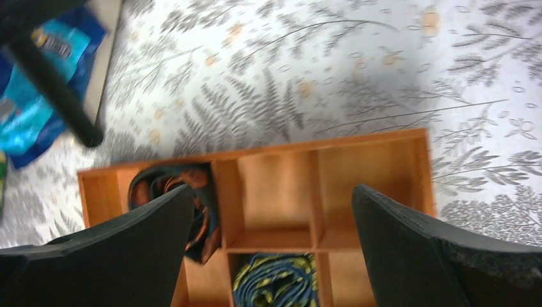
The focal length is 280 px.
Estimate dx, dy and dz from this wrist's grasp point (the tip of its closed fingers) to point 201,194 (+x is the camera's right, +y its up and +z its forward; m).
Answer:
(-0.057, -0.011, 0.070)

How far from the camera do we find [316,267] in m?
0.224

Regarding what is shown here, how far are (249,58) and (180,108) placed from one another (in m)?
0.097

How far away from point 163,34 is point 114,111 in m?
0.114

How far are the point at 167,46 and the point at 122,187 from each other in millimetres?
178

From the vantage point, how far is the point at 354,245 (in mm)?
219

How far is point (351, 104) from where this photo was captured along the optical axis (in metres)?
0.251

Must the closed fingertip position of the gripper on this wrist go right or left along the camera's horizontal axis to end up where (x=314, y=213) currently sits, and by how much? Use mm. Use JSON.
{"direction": "right", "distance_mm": 36}

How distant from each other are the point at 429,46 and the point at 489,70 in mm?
49

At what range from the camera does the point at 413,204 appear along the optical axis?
238 mm

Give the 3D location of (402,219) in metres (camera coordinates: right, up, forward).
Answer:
(0.044, -0.021, 0.093)

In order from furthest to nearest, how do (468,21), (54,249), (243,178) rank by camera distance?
(243,178), (468,21), (54,249)

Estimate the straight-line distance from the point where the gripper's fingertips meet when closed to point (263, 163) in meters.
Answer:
0.130

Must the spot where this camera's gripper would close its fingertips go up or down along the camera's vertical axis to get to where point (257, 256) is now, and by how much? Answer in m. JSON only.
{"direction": "down", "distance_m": 0.068}

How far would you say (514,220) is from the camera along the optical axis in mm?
219

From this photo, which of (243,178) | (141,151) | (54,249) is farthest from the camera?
(141,151)

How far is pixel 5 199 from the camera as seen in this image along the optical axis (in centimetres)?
42.1

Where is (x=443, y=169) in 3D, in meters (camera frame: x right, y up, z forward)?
(0.143, -0.011, 0.232)

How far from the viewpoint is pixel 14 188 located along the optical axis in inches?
16.26

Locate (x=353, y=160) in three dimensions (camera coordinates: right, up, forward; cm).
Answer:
(7.3, -0.4, 25.2)

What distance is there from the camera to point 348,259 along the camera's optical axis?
257 millimetres

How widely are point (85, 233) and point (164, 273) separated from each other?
3.8 cm

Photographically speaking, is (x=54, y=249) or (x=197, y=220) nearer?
(x=54, y=249)

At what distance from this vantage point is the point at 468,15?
217mm

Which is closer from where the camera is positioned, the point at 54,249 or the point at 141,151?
the point at 54,249

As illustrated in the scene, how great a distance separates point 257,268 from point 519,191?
8.65 inches

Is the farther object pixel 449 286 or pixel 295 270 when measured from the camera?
pixel 295 270
